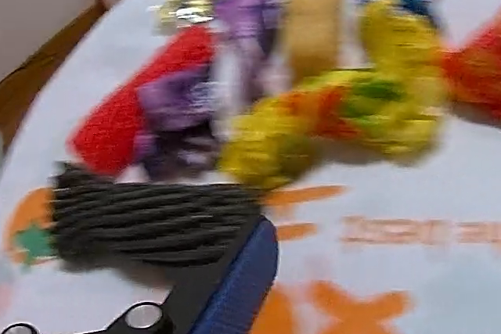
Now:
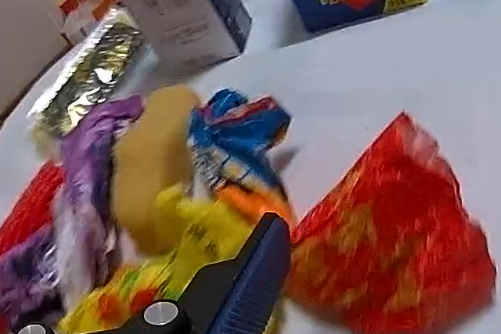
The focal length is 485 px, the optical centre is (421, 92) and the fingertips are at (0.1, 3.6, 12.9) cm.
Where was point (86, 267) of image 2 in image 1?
[244, 96]
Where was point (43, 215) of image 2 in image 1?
[192, 60]
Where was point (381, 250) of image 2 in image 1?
out of view
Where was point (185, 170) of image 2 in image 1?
[343, 22]
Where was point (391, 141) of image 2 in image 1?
out of view
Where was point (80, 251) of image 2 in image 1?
[242, 82]
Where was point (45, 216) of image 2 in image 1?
[194, 61]
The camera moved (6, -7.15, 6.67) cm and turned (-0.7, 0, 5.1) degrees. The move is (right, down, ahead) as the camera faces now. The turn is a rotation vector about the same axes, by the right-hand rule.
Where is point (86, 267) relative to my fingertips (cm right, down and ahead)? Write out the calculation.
Same point in image 1: (244, 96)
Lens distortion: too large to triangulate
Depth by eye ≈ 17.1 cm
Right of the camera ≈ -15.2 cm
Down from the camera ≈ 8.0 cm
From the fingertips = (right, down, depth) - fingertips = (-15.2, 8.0, 17.1) - (0.1, 3.6, 12.9) = (-15.3, 4.4, 4.2) cm
Between the fingers? no
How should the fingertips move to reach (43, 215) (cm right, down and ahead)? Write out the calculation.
Same point in image 1: (192, 60)
Lens distortion: too large to triangulate
Depth by eye ≈ 18.4 cm
Right of the camera ≈ -19.1 cm
Down from the camera ≈ 6.2 cm
From the fingertips = (right, down, depth) - fingertips = (-19.1, 6.2, 18.4) - (0.1, 3.6, 12.9) = (-19.2, 2.6, 5.5) cm
Between the fingers? no
